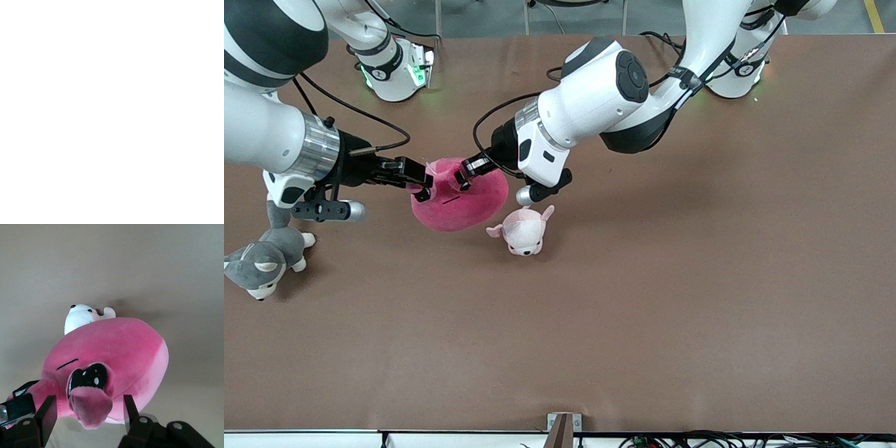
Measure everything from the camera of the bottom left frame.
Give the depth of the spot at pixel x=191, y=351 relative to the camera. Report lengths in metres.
About 0.519 metres from the camera.
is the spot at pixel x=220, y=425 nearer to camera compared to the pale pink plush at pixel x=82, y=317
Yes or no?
no
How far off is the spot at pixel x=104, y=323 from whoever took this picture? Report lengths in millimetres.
I'd estimate 233 millimetres.
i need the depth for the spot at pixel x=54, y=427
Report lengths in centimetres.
85.2 centimetres from the camera.
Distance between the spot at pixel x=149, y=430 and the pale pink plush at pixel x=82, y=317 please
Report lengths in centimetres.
Around 34.6 centimetres, point to point.
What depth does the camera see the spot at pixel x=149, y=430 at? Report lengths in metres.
Looks like 0.103 metres.
